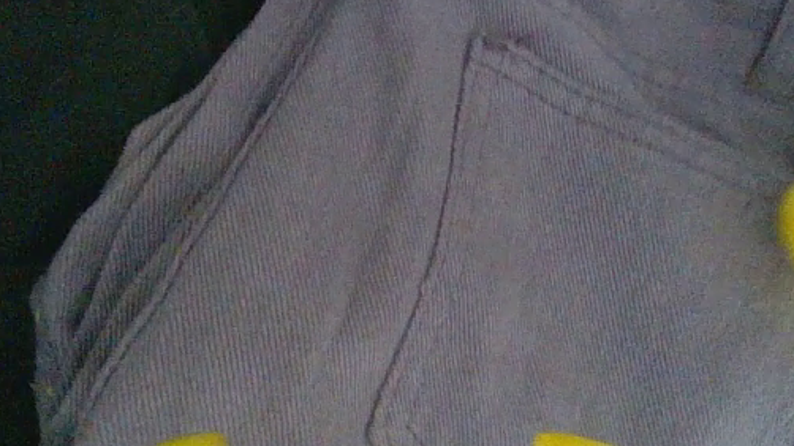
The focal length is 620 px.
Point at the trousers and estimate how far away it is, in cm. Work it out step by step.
Location: (511, 201)
Edges: (73, 229), (775, 229)
Size in the image = 775 - 73 = 702 px
True size ≈ 18.9 cm
Depth = focal length * true size / size in the image = 620 * 18.9 / 702 = 16.7 cm
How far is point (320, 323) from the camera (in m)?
0.143
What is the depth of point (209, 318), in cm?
13.3
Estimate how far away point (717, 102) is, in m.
0.182
